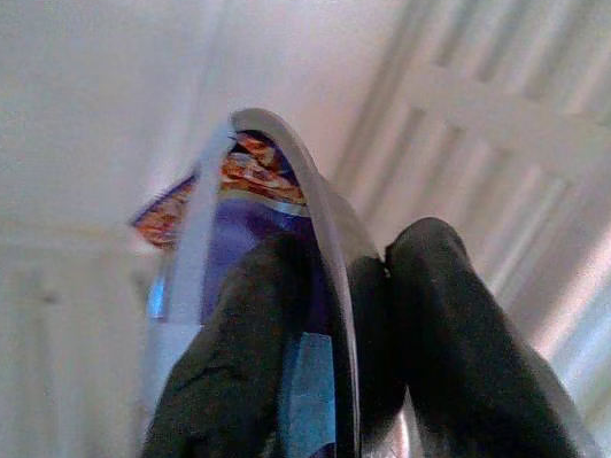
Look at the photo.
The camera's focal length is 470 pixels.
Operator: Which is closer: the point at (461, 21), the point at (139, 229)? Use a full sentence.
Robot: When the point at (461, 21) and the point at (139, 229) are compared by distance to the camera, the closer is the point at (139, 229).
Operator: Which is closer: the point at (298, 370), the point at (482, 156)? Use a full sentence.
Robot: When the point at (298, 370) and the point at (482, 156) are compared by distance to the camera, the closer is the point at (298, 370).
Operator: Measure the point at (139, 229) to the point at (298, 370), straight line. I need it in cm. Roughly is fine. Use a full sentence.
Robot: The Euclidean distance from the point at (139, 229) to the point at (298, 370) measures 16 centimetres.
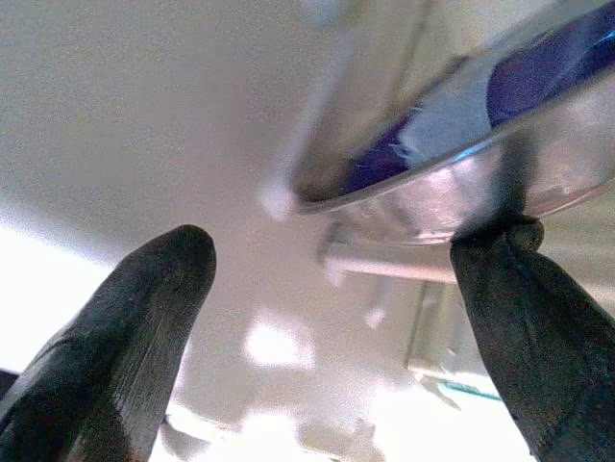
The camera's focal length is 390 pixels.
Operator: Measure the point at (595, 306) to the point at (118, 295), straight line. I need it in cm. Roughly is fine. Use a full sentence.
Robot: The Euclidean distance from the point at (595, 306) to the point at (118, 295) measures 8 centimetres.
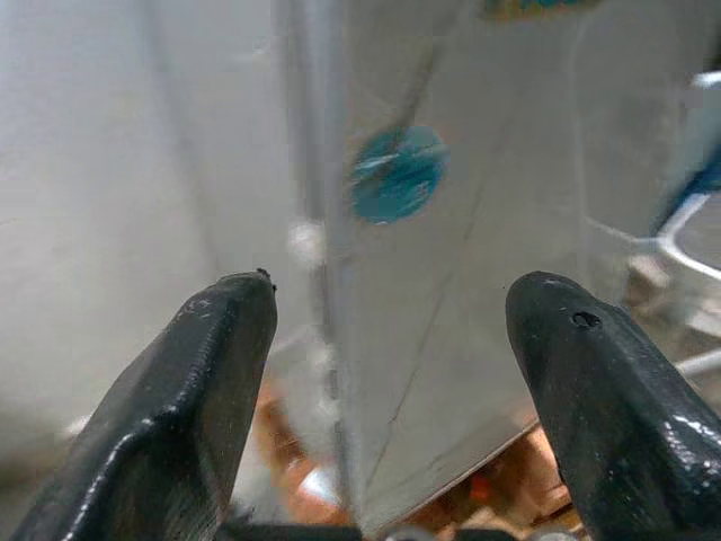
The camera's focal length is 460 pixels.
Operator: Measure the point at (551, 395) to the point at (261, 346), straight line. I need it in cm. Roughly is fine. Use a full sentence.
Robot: The Euclidean distance from the point at (551, 395) to the point at (261, 346) measures 6 centimetres.
